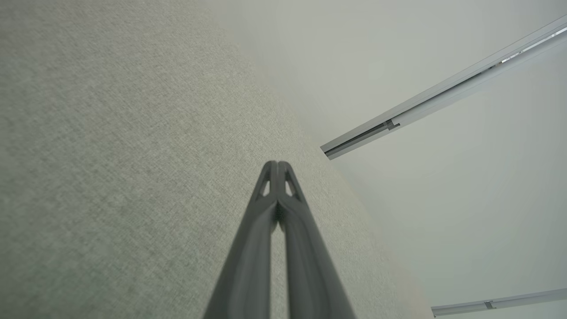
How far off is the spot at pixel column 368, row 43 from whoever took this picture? 57.7 centimetres
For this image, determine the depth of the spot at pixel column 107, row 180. 12.7 centimetres
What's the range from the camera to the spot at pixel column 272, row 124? 30.8 centimetres
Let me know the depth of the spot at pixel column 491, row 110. 59.7 centimetres
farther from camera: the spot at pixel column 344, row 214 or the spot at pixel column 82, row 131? The spot at pixel column 344, row 214
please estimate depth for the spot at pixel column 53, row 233 10.0 centimetres
